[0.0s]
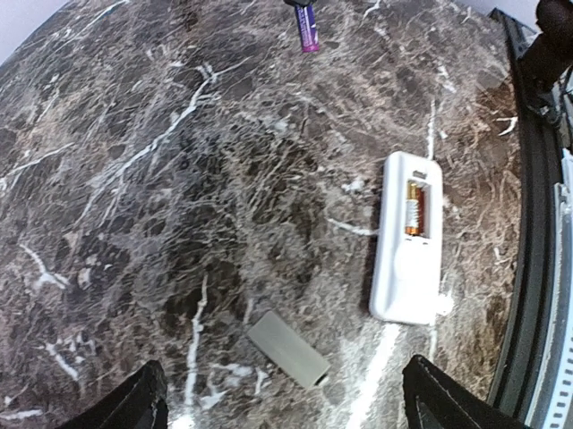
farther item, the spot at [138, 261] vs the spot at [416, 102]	the spot at [416, 102]
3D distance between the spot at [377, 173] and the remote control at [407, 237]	6.5 centimetres
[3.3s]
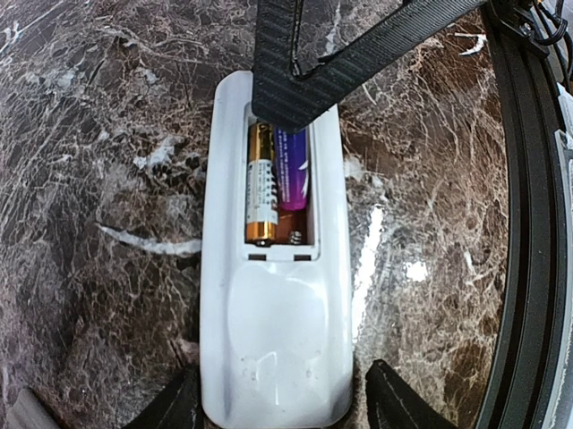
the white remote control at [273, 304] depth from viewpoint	8.6 centimetres
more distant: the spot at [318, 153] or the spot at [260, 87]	the spot at [318, 153]
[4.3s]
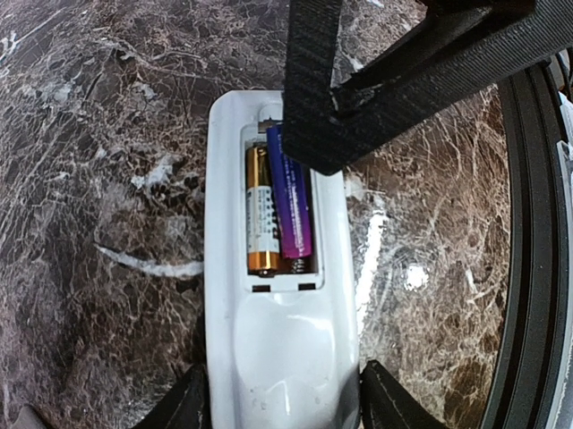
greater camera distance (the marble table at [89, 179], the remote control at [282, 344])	the marble table
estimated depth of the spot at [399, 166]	13.0 centimetres
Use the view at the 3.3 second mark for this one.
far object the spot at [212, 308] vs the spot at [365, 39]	the spot at [212, 308]
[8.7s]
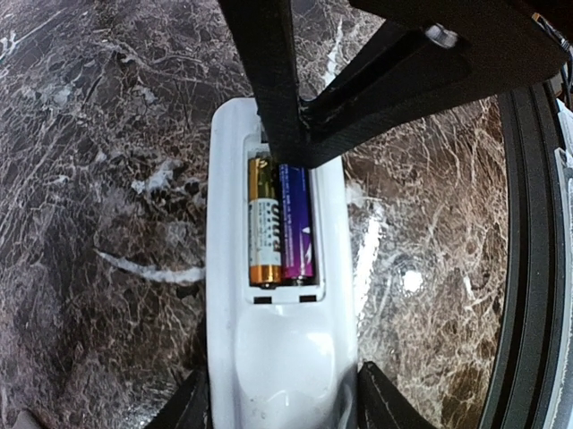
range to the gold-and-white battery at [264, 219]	9.7 centimetres
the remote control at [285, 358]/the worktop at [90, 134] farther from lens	the worktop
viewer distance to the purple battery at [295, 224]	9.7 centimetres
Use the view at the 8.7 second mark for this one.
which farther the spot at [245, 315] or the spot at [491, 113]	the spot at [491, 113]
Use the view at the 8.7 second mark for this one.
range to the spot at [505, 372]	10.7 centimetres
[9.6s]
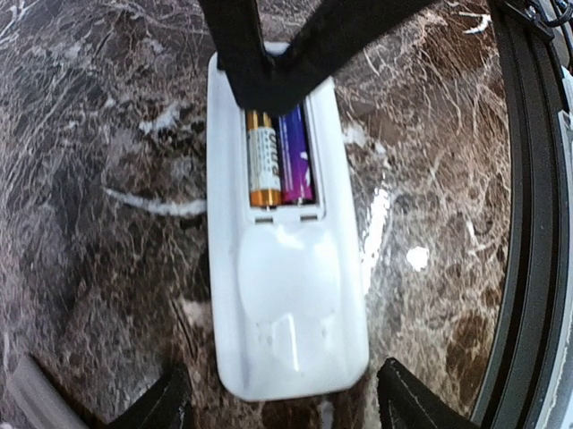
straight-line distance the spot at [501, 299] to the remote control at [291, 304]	10.5 centimetres
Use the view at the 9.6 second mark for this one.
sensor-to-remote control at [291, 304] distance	8.7 centimetres
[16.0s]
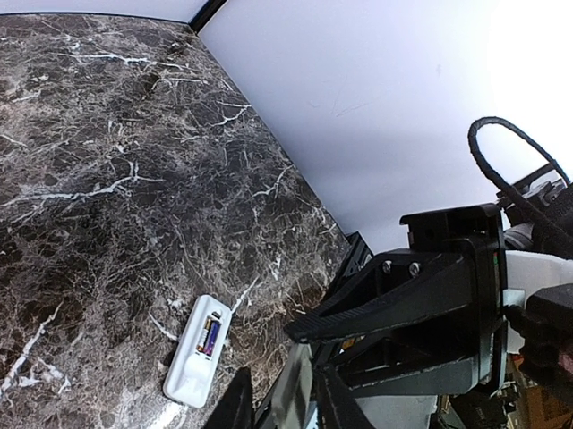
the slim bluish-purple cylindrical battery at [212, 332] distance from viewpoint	33.0 centimetres
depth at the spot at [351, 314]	11.0 centimetres
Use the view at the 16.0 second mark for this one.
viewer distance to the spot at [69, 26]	37.6 centimetres
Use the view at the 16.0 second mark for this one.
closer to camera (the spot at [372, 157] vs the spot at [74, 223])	the spot at [74, 223]
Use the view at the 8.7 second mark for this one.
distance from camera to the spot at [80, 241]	10.5 centimetres
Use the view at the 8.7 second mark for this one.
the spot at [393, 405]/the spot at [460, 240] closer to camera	the spot at [393, 405]
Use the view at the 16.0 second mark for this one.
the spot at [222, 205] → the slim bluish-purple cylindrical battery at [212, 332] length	20.5 centimetres
